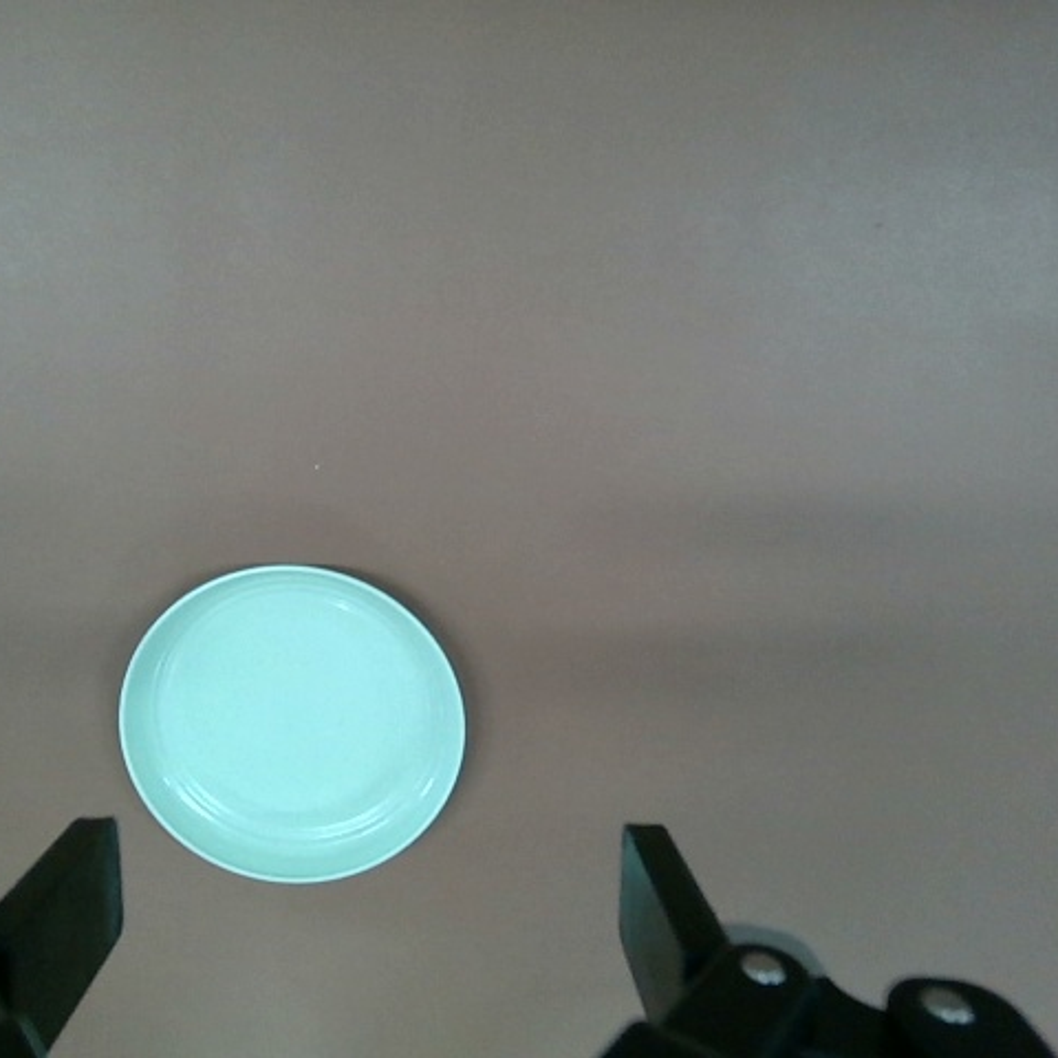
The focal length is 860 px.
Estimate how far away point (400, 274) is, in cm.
45.6
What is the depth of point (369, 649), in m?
0.50
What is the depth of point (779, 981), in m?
0.10
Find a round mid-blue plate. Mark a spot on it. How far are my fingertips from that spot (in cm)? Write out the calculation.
Where the fingertips would meet: at (378, 843), depth ≈ 16.4 cm
Round mid-blue plate: at (289, 699), depth ≈ 50.6 cm
Ahead = object depth - fingertip depth = 50.6 - 16.4 = 34.2 cm
Right of the fingertips ≈ -7.5 cm
Down from the fingertips ≈ 3.9 cm
Straight-line distance = √(ahead² + right² + down²) = √(34.2² + (-7.5)² + 3.9²) = 35.2 cm
